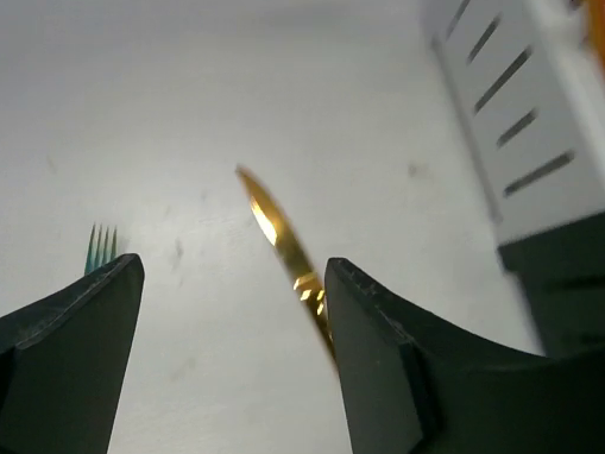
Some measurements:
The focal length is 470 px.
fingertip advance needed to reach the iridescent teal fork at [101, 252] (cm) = 12.3
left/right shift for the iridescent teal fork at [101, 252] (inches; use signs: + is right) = -4.4
